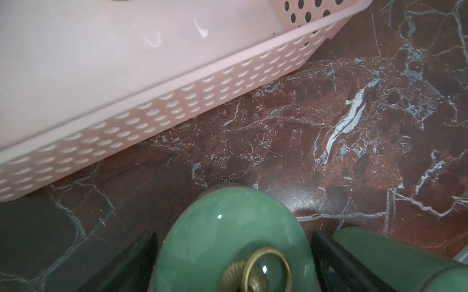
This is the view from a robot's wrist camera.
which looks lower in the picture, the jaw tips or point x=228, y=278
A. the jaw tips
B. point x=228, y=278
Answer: B
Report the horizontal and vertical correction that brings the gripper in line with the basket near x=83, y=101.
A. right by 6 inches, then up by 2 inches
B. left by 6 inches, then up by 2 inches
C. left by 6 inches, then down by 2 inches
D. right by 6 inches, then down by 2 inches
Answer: B
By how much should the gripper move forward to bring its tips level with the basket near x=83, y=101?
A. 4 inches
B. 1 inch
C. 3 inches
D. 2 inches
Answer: A
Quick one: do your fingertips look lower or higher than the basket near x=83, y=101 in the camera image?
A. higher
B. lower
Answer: B
